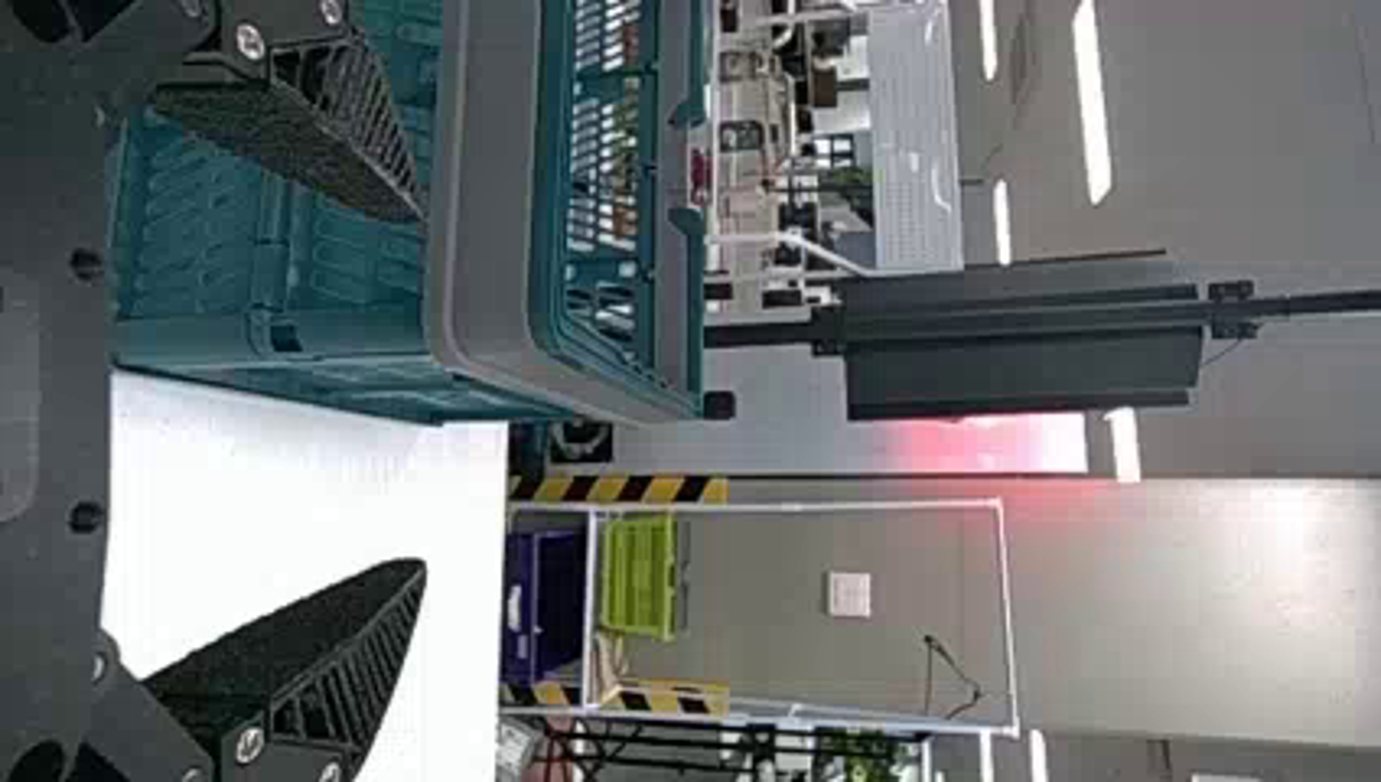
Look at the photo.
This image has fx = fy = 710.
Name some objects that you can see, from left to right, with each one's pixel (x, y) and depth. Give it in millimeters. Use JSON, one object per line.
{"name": "teal plastic crate", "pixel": [236, 275], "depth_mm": 331}
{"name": "purple plastic crate", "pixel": [545, 575], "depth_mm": 1979}
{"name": "lime green crate", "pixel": [640, 555], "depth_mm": 1954}

